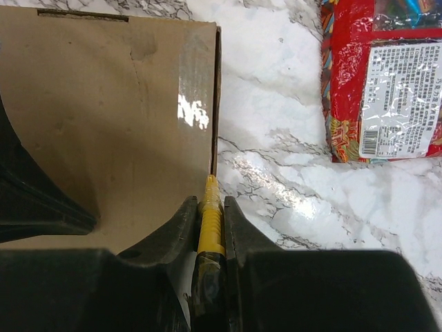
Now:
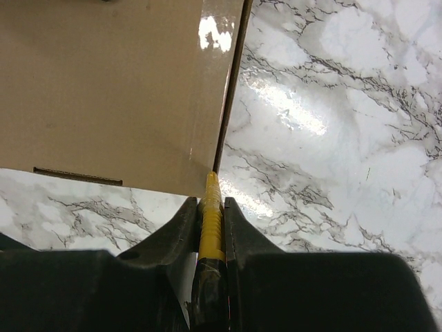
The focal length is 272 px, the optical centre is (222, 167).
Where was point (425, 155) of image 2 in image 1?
hidden
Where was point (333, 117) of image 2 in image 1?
hidden
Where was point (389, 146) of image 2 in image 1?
hidden
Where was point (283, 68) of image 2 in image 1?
hidden
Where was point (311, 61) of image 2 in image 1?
[283, 238]
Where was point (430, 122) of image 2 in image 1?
hidden
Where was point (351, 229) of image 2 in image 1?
out of view
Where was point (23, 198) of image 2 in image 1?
out of view
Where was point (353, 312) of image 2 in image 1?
on the gripper
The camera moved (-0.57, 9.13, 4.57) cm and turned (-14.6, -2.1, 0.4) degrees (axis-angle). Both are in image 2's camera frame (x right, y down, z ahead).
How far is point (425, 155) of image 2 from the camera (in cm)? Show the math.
Match in image 1: hidden, so can't triangulate
Depth by eye ≈ 26.4 cm
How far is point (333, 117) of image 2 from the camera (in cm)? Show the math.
Match in image 1: hidden, so can't triangulate
Depth by eye ≈ 24.8 cm
